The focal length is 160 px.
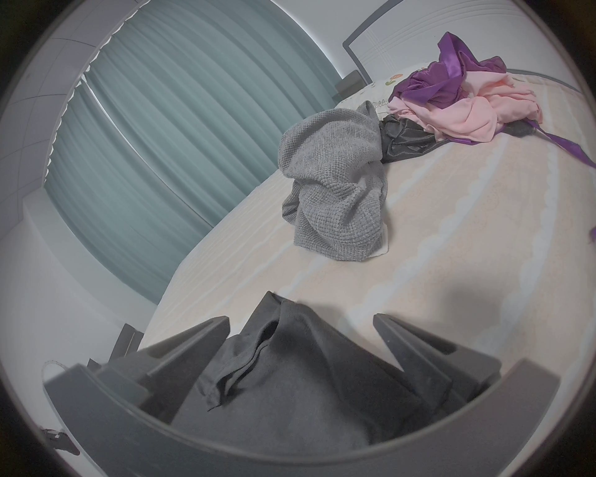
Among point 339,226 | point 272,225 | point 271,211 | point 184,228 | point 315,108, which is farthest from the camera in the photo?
point 184,228

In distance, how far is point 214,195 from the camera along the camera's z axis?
1.267 metres

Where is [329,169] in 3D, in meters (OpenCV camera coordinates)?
(0.029, -0.062, 0.135)

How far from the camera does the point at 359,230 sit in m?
0.116

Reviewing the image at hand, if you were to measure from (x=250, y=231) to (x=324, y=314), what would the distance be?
0.325 metres

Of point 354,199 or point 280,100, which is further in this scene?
point 280,100

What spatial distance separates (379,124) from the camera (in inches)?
9.01

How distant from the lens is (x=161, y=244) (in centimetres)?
136.6

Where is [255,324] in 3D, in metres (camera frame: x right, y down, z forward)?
(-0.042, 0.087, 0.150)

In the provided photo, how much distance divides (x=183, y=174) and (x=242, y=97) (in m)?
0.778

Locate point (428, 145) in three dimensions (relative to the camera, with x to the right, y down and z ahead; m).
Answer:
(0.196, -0.139, 0.177)

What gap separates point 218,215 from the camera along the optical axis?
1360mm

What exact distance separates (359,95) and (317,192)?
29.63 inches

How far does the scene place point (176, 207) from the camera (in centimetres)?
123.0

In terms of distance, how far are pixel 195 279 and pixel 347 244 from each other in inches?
21.10

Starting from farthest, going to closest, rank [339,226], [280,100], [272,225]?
[280,100] > [272,225] > [339,226]

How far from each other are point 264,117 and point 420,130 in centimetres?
123.8

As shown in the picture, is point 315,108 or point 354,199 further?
point 315,108

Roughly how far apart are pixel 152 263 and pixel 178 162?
1203mm

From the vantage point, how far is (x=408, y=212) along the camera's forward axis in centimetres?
14.2

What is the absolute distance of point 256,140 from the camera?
1124 mm

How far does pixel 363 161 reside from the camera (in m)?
0.161

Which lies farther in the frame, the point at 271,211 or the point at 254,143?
the point at 254,143
